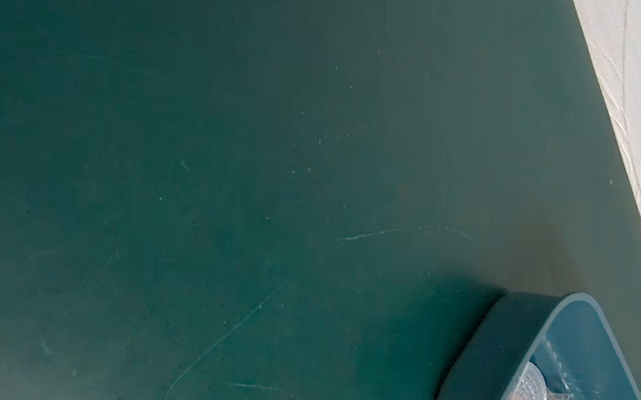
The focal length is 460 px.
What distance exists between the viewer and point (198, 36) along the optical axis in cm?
26.0

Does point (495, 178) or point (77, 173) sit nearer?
point (77, 173)

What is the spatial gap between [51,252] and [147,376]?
75 mm

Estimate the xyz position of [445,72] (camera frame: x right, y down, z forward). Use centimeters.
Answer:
(9.5, -8.8, 34.5)

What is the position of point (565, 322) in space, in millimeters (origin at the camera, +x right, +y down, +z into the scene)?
(206, 96, 365)

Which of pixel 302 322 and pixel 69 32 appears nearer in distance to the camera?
pixel 69 32

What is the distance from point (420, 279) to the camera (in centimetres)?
33.9

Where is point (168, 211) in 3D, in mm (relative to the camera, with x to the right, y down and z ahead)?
(-78, 7, 253)

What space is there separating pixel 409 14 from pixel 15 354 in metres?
0.29

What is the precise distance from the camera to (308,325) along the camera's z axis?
0.965 feet

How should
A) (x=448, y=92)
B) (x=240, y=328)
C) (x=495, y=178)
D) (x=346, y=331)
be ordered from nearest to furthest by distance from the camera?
1. (x=240, y=328)
2. (x=346, y=331)
3. (x=448, y=92)
4. (x=495, y=178)

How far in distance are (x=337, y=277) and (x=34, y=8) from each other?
0.20 meters

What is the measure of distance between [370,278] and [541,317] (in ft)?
0.42

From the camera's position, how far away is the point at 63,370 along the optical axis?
0.23 metres

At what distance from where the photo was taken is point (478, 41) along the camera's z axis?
0.36 m

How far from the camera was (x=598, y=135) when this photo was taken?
44.5cm

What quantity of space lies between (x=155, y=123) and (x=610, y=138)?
43.4 cm

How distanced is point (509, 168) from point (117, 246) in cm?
30.1

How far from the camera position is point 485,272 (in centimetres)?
37.4

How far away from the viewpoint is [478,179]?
36.5 centimetres

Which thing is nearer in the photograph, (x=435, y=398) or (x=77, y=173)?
(x=77, y=173)

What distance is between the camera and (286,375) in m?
0.29

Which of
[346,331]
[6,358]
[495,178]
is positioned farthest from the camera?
[495,178]
